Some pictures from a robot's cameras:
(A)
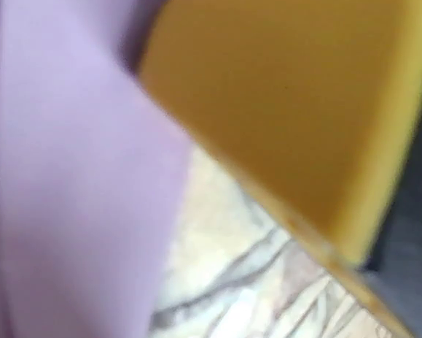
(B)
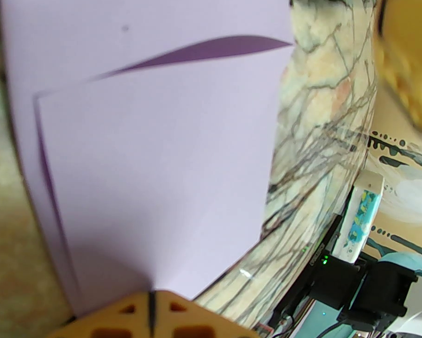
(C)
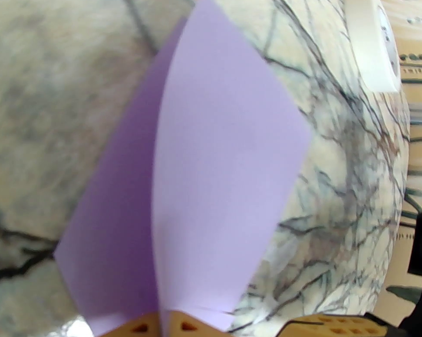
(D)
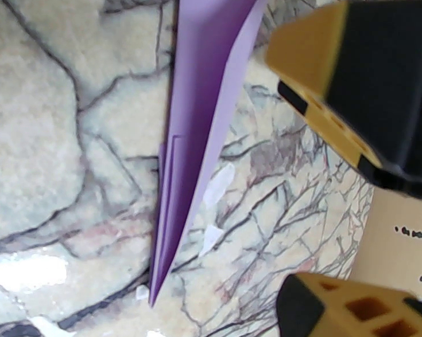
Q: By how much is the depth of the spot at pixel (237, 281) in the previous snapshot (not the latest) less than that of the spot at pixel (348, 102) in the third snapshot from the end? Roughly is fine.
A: 4 inches
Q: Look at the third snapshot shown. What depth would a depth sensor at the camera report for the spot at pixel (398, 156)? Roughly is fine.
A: ~17 inches
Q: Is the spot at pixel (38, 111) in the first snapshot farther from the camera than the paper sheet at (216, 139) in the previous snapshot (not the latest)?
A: No
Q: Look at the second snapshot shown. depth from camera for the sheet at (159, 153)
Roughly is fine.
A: ~3 inches
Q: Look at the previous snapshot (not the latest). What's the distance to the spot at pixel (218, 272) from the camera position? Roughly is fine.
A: ~5 inches
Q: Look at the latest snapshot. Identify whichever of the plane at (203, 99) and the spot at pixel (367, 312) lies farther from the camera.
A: The plane at (203, 99)
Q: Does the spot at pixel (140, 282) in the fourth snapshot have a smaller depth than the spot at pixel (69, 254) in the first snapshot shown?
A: No
